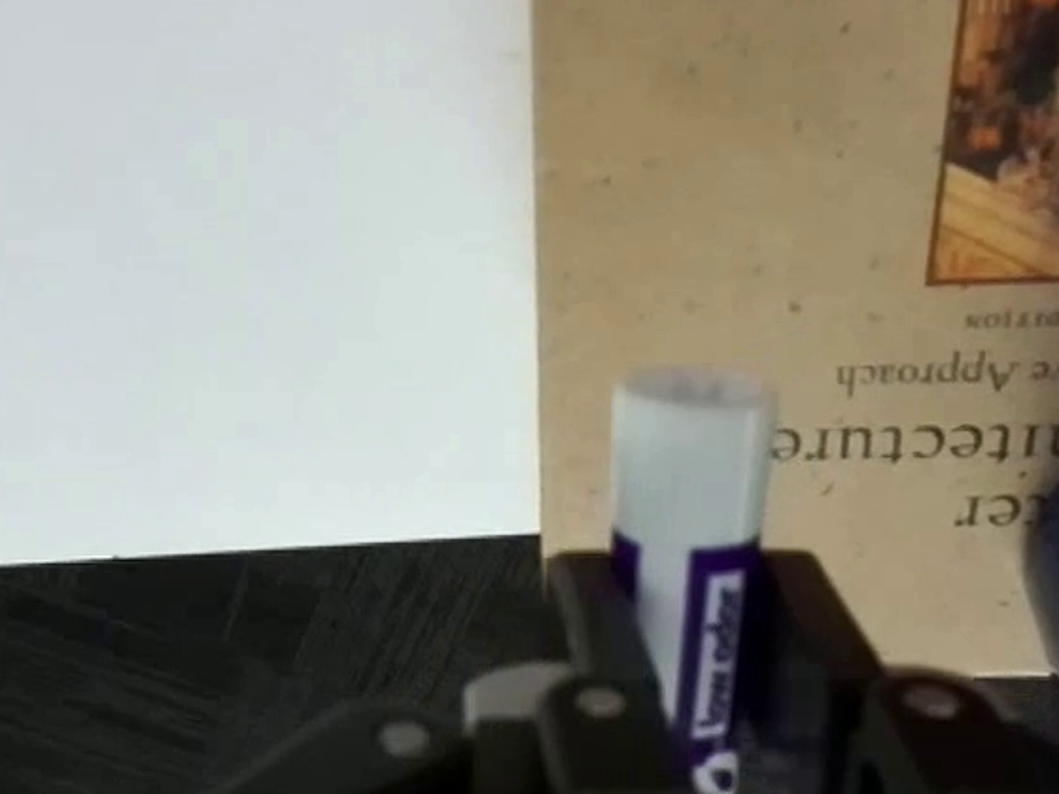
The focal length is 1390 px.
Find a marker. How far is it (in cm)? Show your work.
Pixel: (694, 414)
Opposite edges: (617, 576), (749, 589)
Size in the image = sqrt((749 - 617)^2 + (589 - 576)^2) = 133 px
Actual size: about 1.5 cm
Depth = focal length * actual size / size in the image = 1390 * 1.5 / 133 = 15.7 cm
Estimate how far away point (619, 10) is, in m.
0.225
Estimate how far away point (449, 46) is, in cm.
32.2
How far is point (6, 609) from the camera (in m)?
1.193
